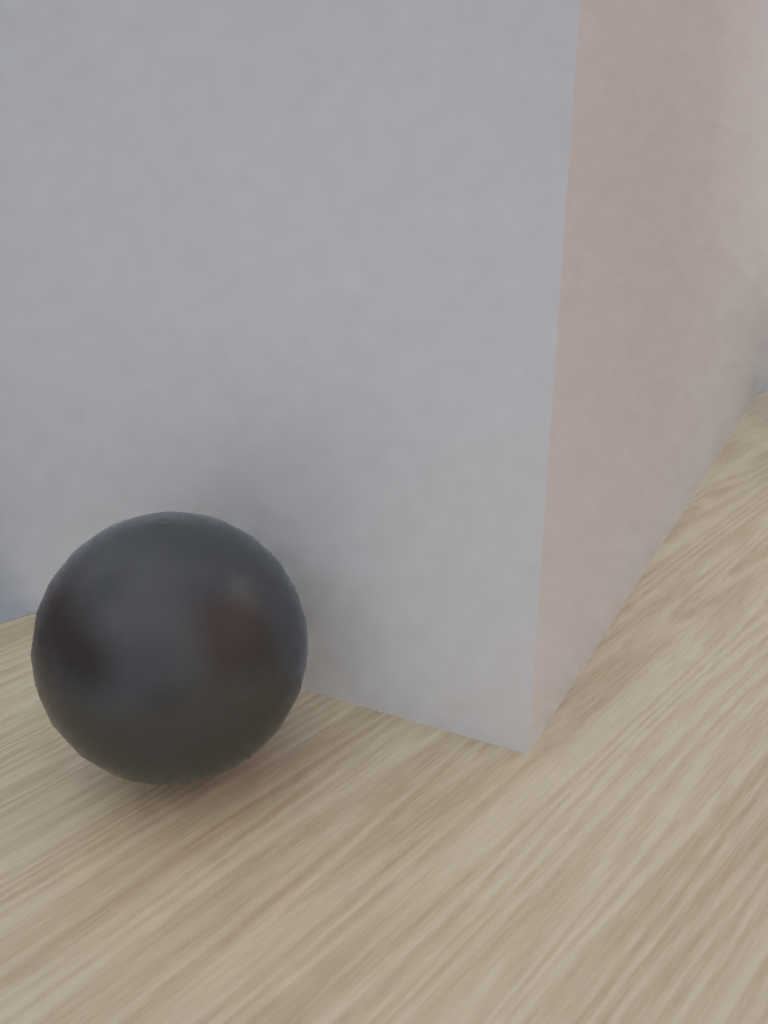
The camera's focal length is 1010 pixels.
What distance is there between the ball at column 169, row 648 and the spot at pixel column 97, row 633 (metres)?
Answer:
My estimate is 0.014 meters.
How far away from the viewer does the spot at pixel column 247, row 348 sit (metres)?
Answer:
The depth is 0.225 meters.
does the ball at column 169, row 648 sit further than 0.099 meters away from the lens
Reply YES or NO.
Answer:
YES
